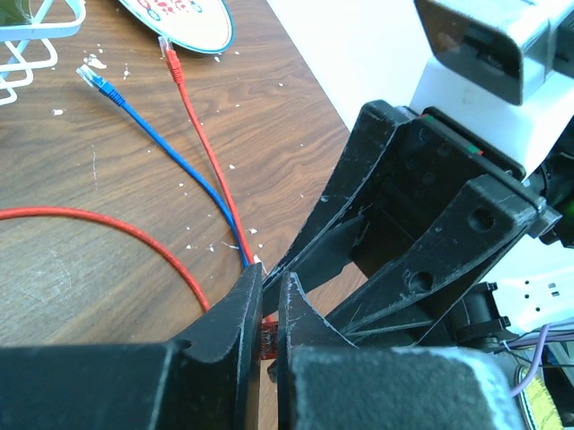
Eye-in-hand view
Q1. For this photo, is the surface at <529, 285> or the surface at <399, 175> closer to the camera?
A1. The surface at <399, 175>

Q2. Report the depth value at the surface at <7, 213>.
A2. Roughly 0.237 metres

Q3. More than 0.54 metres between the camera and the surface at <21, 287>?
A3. No

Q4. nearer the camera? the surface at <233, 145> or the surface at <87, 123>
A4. The surface at <87, 123>

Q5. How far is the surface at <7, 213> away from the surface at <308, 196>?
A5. Roughly 0.357 metres

